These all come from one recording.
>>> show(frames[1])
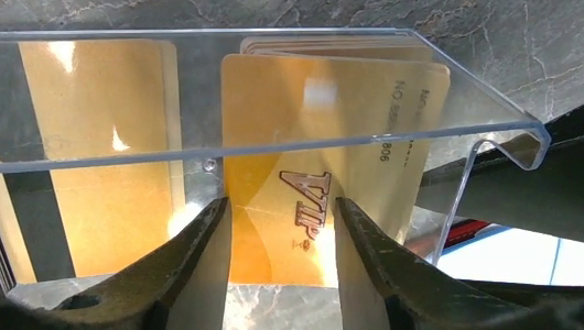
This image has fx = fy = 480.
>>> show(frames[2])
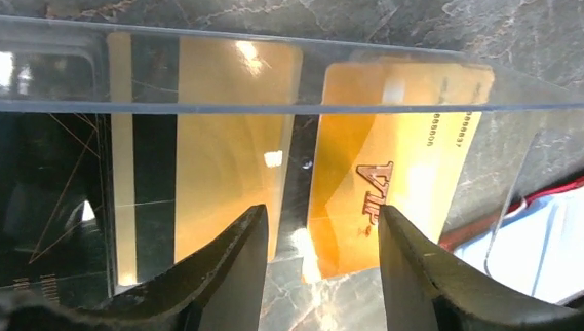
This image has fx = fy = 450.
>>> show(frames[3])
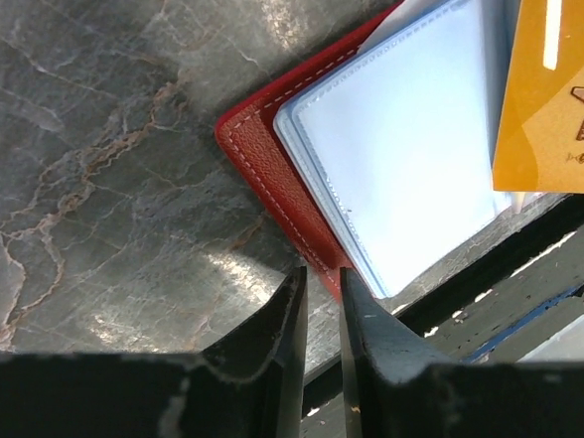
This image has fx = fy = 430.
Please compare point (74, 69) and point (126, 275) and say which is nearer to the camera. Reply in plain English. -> Point (74, 69) is nearer the lens.
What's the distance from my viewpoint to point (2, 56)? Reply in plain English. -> Roughly 86 mm.
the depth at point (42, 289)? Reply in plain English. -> Its depth is about 120 mm.
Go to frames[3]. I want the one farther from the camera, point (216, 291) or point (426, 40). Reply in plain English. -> My answer is point (216, 291).
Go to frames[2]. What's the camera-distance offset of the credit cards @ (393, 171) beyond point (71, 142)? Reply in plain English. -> 54 mm farther.
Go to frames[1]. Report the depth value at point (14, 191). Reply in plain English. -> Maybe 143 mm.
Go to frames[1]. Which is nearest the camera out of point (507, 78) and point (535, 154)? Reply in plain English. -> Point (535, 154) is closer.
